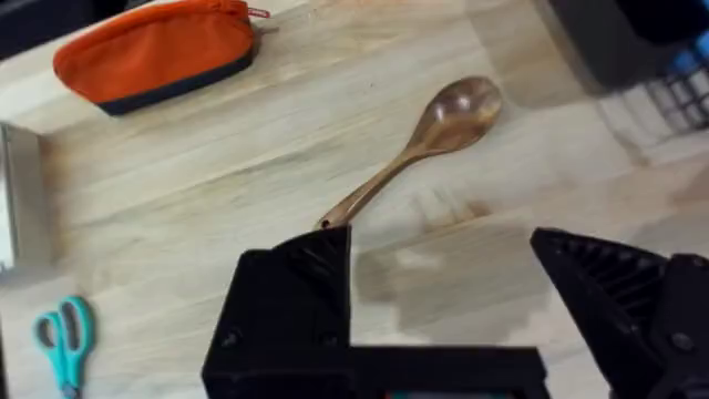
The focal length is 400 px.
What depth does the camera see the surface at (212, 276) at? Report lengths in mm. Roughly is fine.
Answer:
476 millimeters
Please verify whether the lens is less than 200 millimeters from the surface at (215, 173). True or false?
Answer:
false
Which one's further back, the surface at (101, 152) or the surface at (445, 228)?
Answer:
the surface at (101, 152)
Distance of the surface at (524, 311) from the lens? Report lengths in mm. Roughly is fine.
Answer:
408 millimeters
Give the 3D distance separating the surface at (212, 276) and the surface at (101, 152). Report lengths in mm. Roughly is fine.
Answer:
231 millimeters
Find the depth of the surface at (170, 140). Report lengths in mm. Roughly is fine.
Answer:
514 millimeters
What distance is the surface at (448, 237) from the camera at? Report lengths in mm. Roughly is fine.
Answer:
433 millimeters
